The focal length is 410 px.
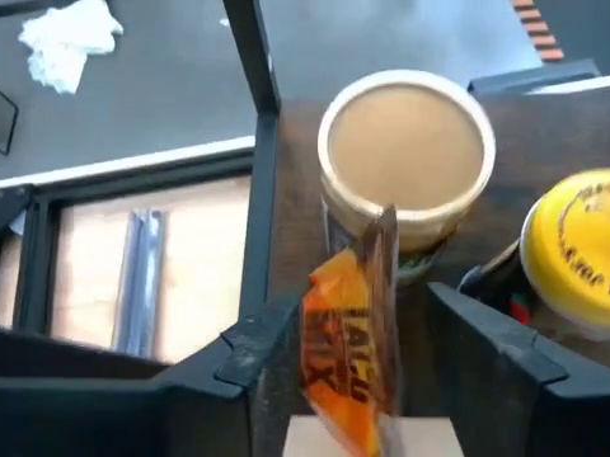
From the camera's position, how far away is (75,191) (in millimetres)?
391

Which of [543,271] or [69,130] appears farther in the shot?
[69,130]

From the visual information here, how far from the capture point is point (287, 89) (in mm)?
1449

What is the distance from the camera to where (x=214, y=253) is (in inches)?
14.52

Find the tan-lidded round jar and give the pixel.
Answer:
(406, 146)

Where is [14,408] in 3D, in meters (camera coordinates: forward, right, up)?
(0.036, -0.025, -0.016)

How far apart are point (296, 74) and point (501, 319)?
150.4cm

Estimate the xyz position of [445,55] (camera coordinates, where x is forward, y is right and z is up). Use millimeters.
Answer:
(1443, 500, 616)

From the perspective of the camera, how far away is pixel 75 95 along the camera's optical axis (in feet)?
5.033

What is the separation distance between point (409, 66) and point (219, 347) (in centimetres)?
153.8

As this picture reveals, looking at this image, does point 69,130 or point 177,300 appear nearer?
point 177,300

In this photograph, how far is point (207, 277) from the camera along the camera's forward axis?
360 mm

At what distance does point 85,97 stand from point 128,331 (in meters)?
1.473

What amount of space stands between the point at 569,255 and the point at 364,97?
0.293ft

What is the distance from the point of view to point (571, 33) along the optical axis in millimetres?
1440

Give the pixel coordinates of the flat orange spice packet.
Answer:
[350, 337]

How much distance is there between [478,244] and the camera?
0.233m

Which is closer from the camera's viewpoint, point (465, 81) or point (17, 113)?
point (465, 81)

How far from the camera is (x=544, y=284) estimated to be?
12.4cm
